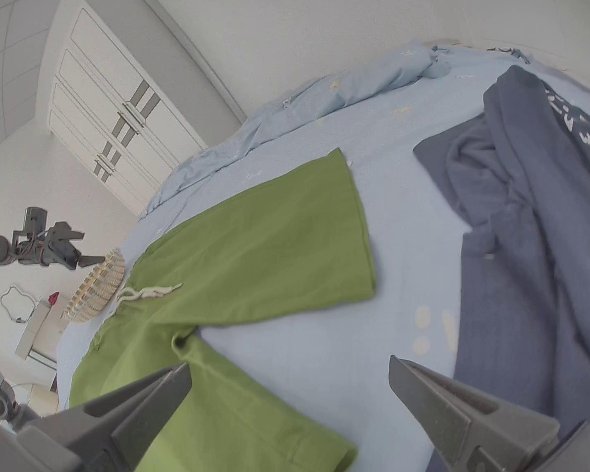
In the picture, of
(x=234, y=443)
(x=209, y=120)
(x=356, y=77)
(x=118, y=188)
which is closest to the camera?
(x=234, y=443)

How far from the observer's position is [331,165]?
303 millimetres

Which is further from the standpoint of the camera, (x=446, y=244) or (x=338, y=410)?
(x=446, y=244)

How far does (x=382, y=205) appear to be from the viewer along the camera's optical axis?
20.7 cm

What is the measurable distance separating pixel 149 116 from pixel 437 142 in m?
1.69

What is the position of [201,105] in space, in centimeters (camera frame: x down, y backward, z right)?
(-94.2, -133.0, -64.8)

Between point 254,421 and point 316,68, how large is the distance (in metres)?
1.71

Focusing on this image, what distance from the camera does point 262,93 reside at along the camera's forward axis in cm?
146.1

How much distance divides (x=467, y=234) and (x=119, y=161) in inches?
91.38

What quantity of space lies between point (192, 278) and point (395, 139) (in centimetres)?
35.0

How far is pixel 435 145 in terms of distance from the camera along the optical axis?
0.714 feet

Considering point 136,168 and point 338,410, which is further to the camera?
point 136,168

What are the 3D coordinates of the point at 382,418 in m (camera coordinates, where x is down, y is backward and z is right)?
(0.096, -0.087, 0.049)

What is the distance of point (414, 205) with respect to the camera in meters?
0.19

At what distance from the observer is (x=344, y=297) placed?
0.475 ft

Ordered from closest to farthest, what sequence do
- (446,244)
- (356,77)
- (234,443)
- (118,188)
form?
(234,443), (446,244), (356,77), (118,188)

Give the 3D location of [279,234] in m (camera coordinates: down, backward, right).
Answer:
(-0.002, -0.237, -0.017)

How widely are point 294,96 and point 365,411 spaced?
79.5 centimetres

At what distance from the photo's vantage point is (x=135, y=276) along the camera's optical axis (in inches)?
14.31

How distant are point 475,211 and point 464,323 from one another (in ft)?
0.29

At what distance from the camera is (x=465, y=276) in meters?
0.12

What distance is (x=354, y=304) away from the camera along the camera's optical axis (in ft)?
0.48
